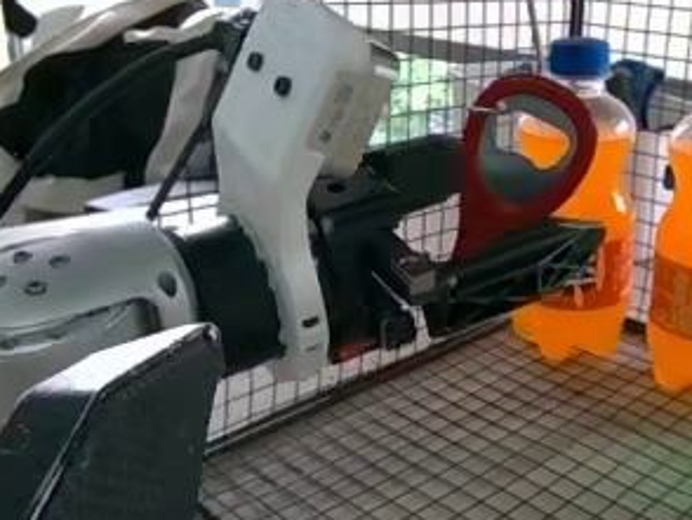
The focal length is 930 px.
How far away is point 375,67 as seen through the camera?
0.820ft

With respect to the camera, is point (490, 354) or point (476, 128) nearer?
point (476, 128)

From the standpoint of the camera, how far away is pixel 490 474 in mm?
353

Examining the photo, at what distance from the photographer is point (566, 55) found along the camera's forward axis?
426mm

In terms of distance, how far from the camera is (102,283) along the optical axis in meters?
0.254

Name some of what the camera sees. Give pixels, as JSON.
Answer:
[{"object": "opener", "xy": [521, 158]}]

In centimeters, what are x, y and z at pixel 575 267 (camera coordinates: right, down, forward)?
(8.5, 0.3, 33.7)

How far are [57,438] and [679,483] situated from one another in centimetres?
31.6

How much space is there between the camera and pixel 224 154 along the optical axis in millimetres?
273

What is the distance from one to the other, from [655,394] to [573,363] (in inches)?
1.72

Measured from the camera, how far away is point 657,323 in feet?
1.326

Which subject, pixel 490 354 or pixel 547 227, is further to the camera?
pixel 490 354

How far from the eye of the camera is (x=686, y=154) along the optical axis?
0.381 meters

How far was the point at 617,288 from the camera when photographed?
0.424 metres

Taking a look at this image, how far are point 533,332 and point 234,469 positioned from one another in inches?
6.46

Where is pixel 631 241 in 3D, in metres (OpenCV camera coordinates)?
(0.134, -0.009, 0.425)

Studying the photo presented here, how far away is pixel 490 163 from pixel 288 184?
0.287 ft
